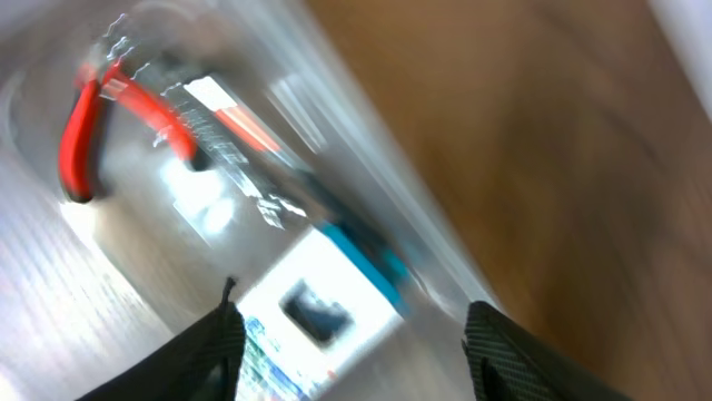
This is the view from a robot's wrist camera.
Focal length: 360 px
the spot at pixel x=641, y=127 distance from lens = 31.1 cm
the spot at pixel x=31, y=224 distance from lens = 23.8 cm
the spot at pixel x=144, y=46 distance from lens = 24.6 cm
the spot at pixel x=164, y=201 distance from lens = 25.1 cm
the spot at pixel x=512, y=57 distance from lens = 29.0 cm
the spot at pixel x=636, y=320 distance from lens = 31.6 cm
